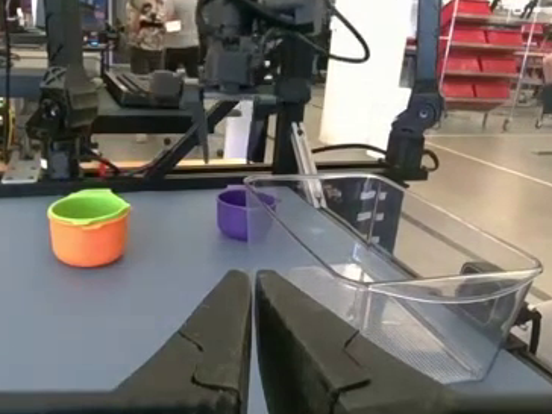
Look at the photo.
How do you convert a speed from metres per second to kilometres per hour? Multiply the speed in metres per second by 3.6.
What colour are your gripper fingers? My gripper fingers are black.
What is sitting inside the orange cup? A green cup is sitting inside the orange cup.
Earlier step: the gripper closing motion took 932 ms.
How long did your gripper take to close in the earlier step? 932 ms
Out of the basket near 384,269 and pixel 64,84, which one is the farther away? pixel 64,84
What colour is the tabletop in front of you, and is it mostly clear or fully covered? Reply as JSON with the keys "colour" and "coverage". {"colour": "blue-grey", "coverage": "mostly clear"}
